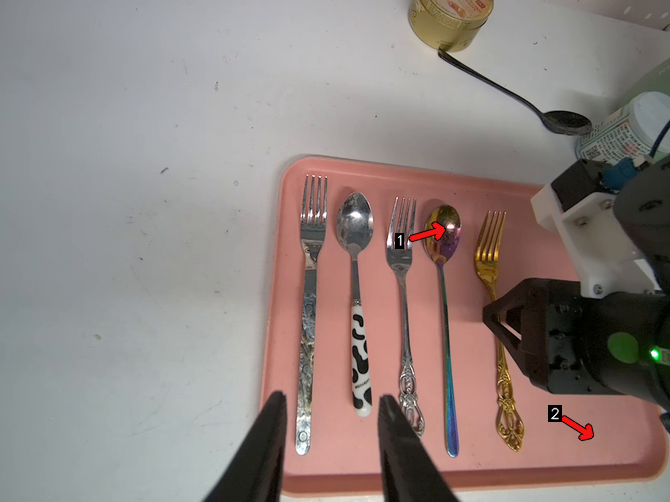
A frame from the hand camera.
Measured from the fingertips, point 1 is 217mm away.
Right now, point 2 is 318mm from the gripper tips.
